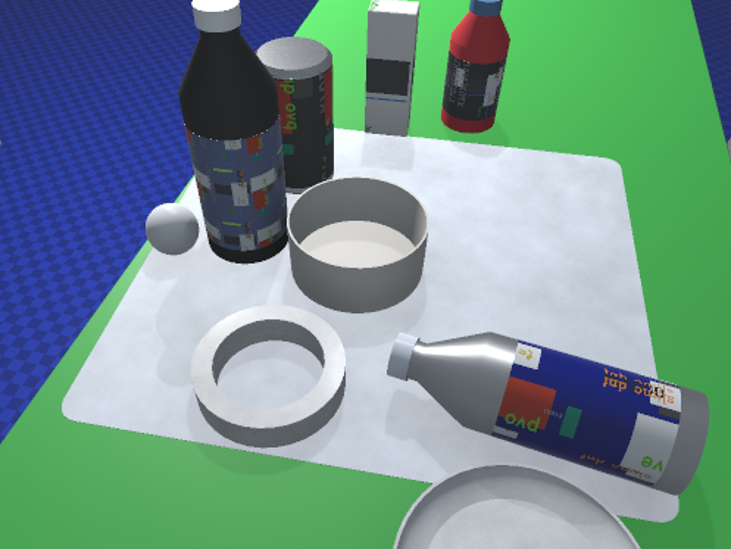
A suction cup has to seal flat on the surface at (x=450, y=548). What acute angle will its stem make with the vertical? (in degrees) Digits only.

0

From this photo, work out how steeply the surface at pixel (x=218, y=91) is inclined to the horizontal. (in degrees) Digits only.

61

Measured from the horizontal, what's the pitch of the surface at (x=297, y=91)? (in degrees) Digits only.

90

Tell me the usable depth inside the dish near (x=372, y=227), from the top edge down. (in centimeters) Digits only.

4.6

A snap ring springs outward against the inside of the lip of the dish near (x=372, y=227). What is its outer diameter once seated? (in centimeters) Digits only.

10.7

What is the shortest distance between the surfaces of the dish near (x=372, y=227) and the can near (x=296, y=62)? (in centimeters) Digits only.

4.6

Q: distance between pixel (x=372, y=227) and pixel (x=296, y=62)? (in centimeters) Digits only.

14.9

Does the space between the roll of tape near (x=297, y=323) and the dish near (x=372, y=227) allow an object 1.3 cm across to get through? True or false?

true

